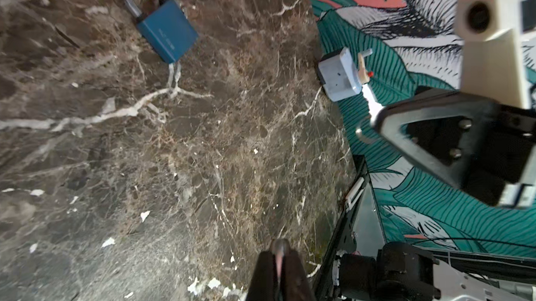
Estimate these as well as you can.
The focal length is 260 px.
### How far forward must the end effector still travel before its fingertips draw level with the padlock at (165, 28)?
roughly 17 cm

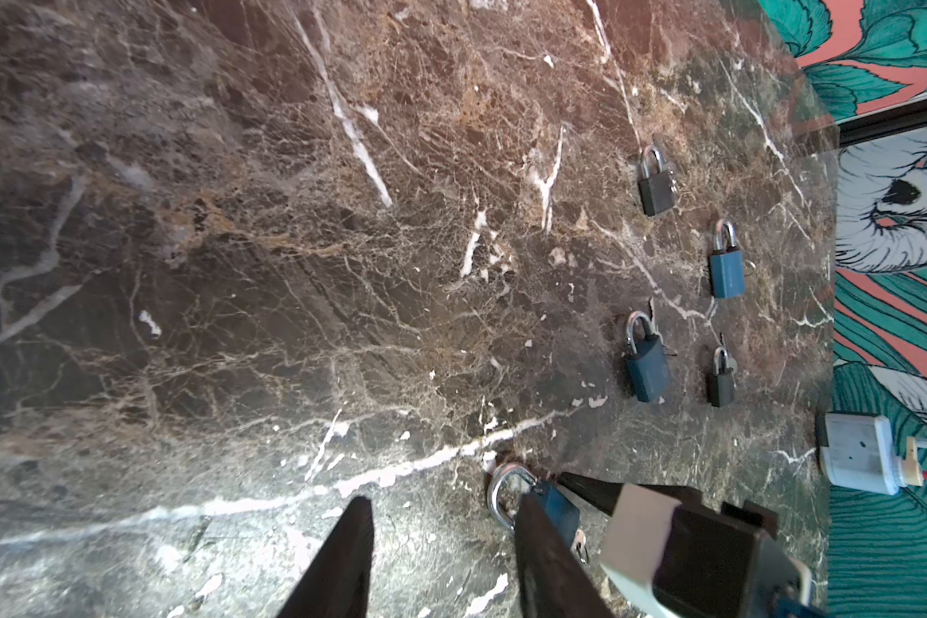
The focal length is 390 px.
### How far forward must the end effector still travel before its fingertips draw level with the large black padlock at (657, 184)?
roughly 25 cm

